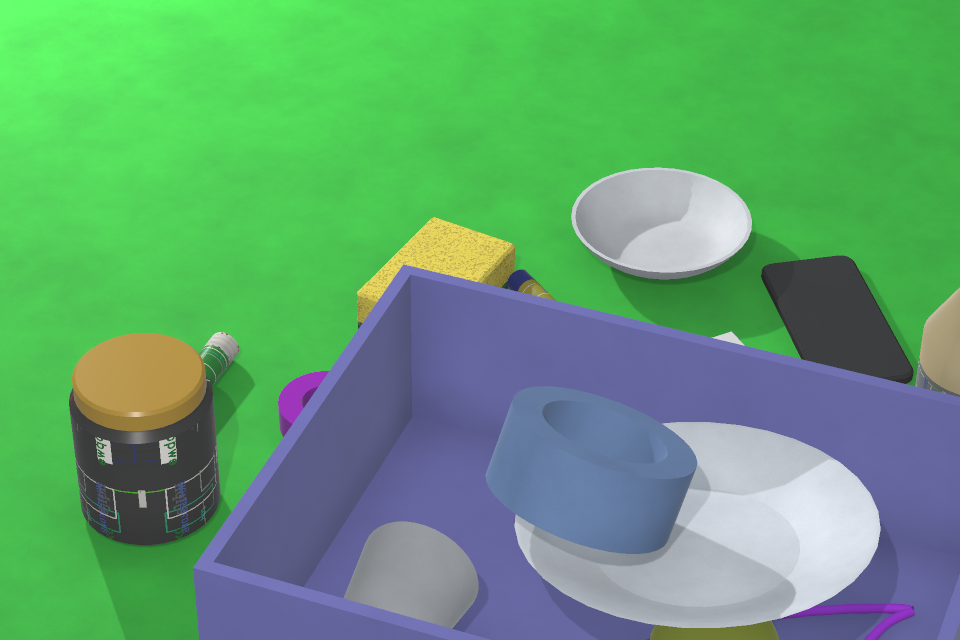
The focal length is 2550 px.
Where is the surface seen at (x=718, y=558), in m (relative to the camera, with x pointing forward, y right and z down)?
(1.459, 0.137, 0.137)

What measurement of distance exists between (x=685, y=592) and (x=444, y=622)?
0.467 feet

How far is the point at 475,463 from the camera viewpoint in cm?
164.1

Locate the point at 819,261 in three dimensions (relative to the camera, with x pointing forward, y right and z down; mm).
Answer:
(1808, 241, -42)

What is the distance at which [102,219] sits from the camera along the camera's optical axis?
73.08 inches

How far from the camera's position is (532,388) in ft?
4.852

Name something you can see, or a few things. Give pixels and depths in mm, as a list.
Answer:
- jar (144, 439): 1524 mm
- phone (835, 317): 1756 mm

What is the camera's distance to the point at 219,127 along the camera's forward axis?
6.408 feet

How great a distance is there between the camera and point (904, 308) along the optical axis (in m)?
1.778

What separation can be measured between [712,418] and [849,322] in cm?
21.0

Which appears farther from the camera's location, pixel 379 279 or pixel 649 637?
pixel 379 279

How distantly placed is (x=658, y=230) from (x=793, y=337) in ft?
0.501

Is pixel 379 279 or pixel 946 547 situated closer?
pixel 946 547

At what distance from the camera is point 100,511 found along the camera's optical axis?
156.8 centimetres

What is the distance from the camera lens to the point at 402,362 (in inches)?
64.21

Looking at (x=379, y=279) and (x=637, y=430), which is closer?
(x=637, y=430)

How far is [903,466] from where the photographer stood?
60.97 inches

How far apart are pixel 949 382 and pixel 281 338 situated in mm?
475
